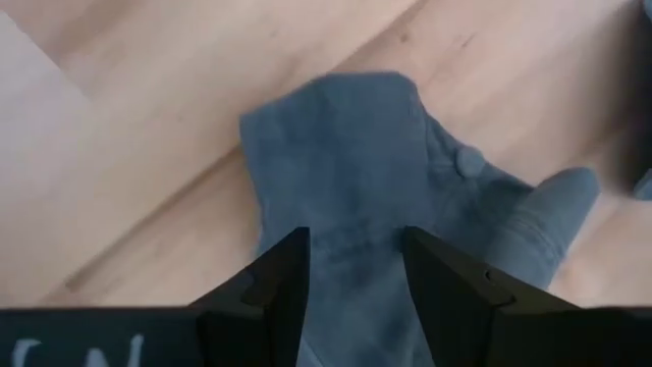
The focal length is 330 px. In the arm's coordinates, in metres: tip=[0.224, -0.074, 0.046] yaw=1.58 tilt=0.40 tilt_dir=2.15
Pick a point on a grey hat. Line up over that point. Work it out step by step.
Grey hat: pixel (356, 184)
Spot straight below the gripper: (329, 223)
Error right in the image ≈ 0.011 m
Error up in the image ≈ 0.016 m
Image right, in the arm's axes = (cos(yaw), sin(yaw)) = (cos(1.58), sin(1.58)) = (-0.009, 1.000)
Image up, in the arm's axes = (-sin(yaw), cos(yaw)) = (-1.000, -0.009)
Move = error right × image right + error up × image up = 0.011 × (-0.009, 1.000) + 0.016 × (-1.000, -0.009) = (-0.016, 0.011) m
Target = tip + move = (0.224, -0.074) + (-0.016, 0.011) = (0.208, -0.063) m
Length of the move = √((-0.016)² + 0.011²) = 0.019 m
Lined up before the move (within 0.02 m)? 0.019 < 0.02, so yes
